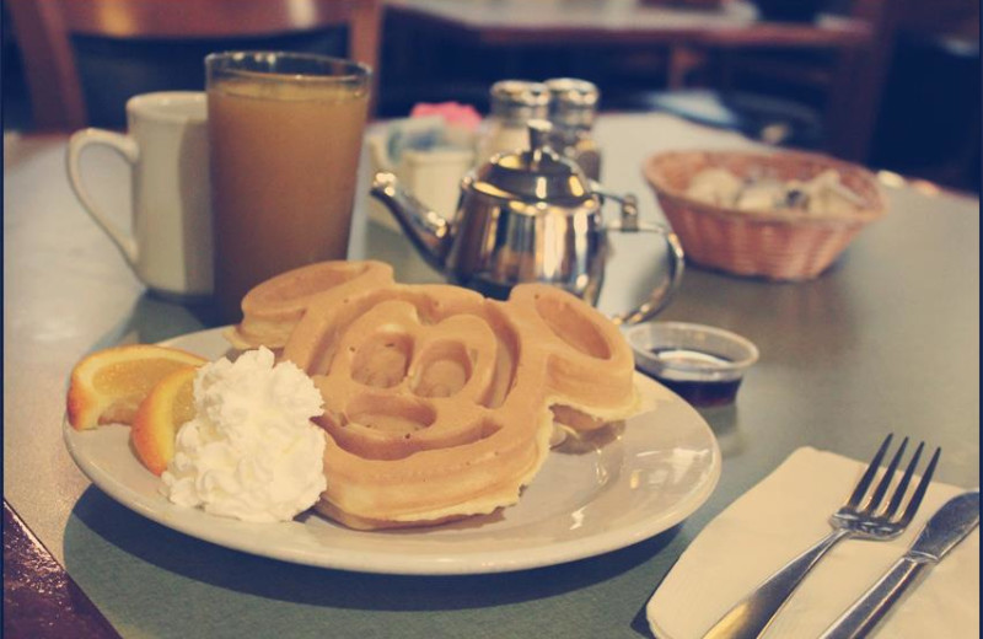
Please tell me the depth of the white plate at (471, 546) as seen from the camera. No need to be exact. 67 cm
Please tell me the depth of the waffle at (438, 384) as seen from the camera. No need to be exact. 76 cm
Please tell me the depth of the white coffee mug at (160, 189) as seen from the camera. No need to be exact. 91 cm
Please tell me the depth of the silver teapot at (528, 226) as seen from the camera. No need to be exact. 88 cm
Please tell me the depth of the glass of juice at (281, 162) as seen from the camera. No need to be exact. 86 cm
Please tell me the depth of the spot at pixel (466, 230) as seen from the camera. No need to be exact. 91 cm
